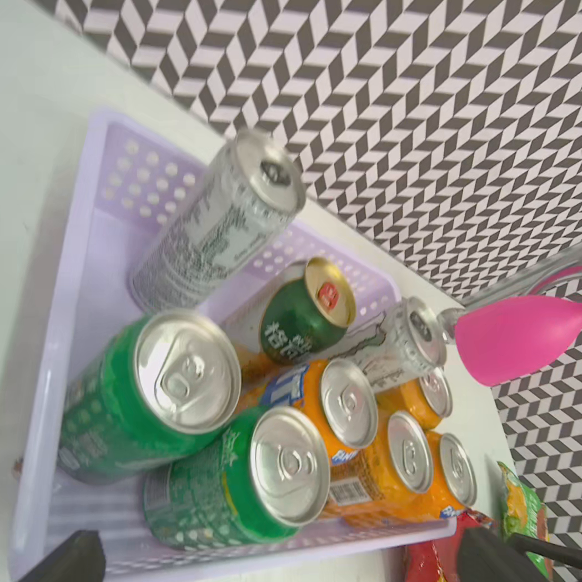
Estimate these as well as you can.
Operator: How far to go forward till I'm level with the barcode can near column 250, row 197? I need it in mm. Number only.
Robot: 148
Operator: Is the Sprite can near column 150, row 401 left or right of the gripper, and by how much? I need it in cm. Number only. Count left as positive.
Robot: 4.3
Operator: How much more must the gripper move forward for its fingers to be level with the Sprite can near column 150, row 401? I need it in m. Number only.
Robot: 0.059
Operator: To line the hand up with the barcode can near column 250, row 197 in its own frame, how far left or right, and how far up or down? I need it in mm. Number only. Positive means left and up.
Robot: (4, 54)
